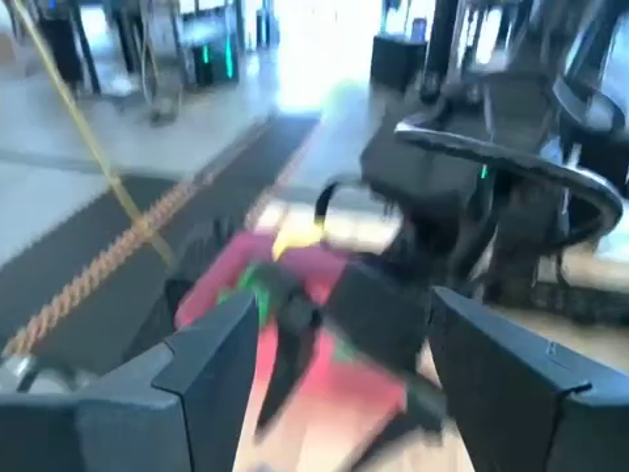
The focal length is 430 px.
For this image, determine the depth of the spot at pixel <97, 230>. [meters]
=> That's 2.236m.
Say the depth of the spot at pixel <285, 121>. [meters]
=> Approximately 3.680m.
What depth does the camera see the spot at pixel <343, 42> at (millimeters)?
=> Maybe 5087mm.
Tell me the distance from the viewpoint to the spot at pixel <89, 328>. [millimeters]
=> It's about 1628mm away.
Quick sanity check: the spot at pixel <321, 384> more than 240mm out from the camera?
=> yes
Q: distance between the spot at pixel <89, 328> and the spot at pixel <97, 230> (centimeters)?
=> I get 77.7cm.
